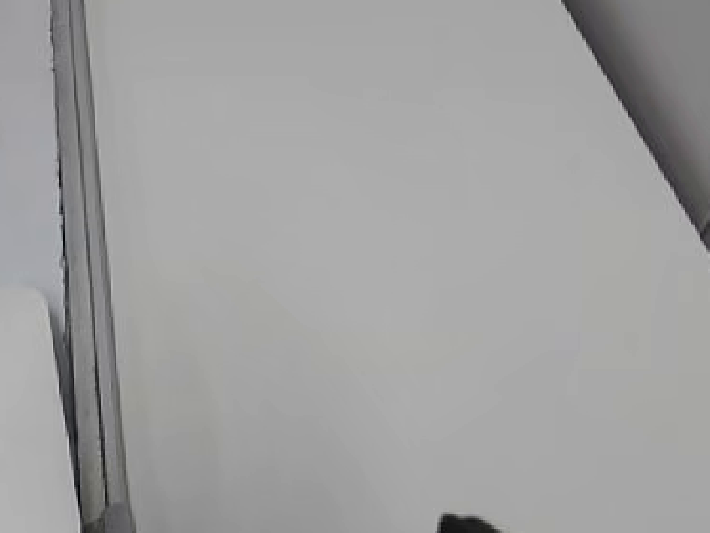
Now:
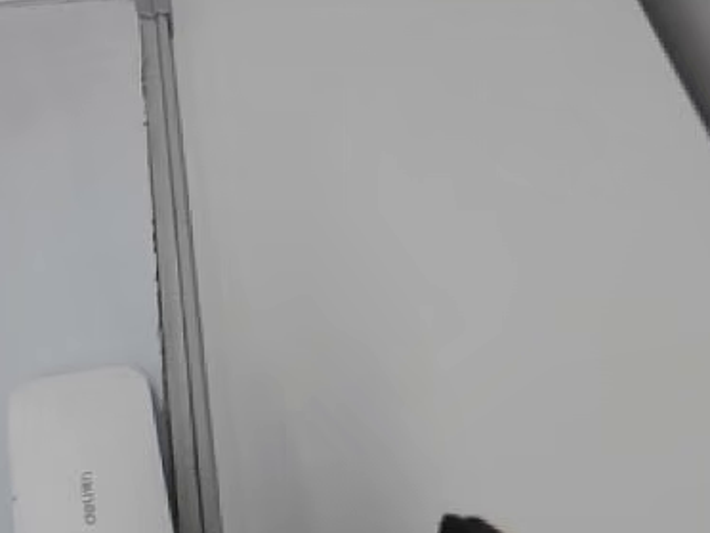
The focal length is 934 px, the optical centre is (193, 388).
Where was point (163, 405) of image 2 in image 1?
[64, 331]
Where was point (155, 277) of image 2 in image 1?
[59, 211]
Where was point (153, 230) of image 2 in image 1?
[59, 166]
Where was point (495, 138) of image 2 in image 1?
[405, 83]
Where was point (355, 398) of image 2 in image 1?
[265, 322]
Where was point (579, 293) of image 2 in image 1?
[488, 221]
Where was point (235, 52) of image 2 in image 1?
[147, 8]
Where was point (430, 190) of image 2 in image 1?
[341, 130]
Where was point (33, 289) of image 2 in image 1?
out of view
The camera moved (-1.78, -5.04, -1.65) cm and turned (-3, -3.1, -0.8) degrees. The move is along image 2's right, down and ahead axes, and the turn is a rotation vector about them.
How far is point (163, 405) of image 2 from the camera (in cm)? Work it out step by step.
Same point in image 1: (64, 331)
Lens distortion: small
With the camera's turn undone = (64, 331) rotated by (3, 3.1, 0.8) degrees = (116, 281)
Parallax in y = 281 - 405 = -124 px
Pixels from centre = 281 - 388 = -107 px
Depth = (focal length * move down - pixels from centre * move ahead) / parallax = (934 * (-5.04) - (-107) * (-1.65)) / (-124) = (-4707.36 - 176.55) / (-124) = -4883.91 / (-124) = 39.4 cm
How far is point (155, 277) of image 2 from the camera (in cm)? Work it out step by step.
Same point in image 1: (59, 211)
Lens distortion: small
With the camera's turn undone = (59, 211) rotated by (3, 3.1, 0.8) degrees = (112, 160)
Parallax in y = 160 - 277 = -117 px
Pixels from centre = 160 - 388 = -228 px
Depth = (focal length * move down - pixels from centre * move ahead) / parallax = (934 * (-5.04) - (-228) * (-1.65)) / (-117) = (-4707.36 - 376.2) / (-117) = -5083.56 / (-117) = 43.4 cm
